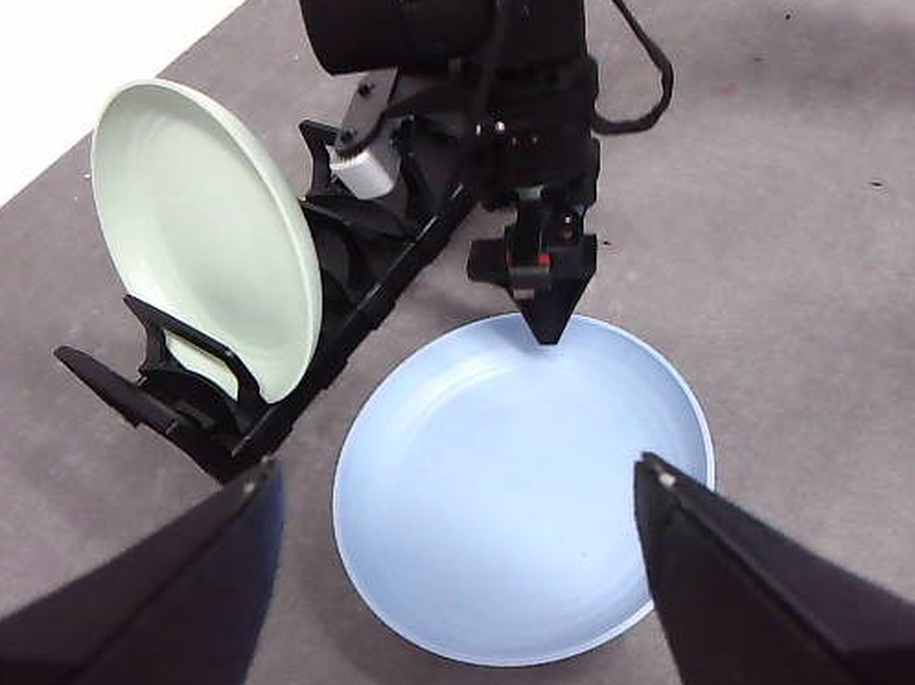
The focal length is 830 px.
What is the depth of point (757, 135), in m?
0.558
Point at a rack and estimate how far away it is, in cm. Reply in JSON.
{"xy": [339, 301], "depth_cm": 54.5}
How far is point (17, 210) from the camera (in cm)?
74.4
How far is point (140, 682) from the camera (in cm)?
8.5
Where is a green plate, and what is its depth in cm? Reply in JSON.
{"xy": [207, 231], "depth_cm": 50.4}
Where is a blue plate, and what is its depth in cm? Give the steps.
Position in the image: (521, 510)
Endpoints: (433, 652), (600, 322)
Span in the image = sqrt((600 - 433)^2 + (652 - 322)^2) = 370 px
True span: about 19.5 cm
Distance from the camera = focal length * true span / span in the image = 830 * 19.5 / 370 = 43.7 cm
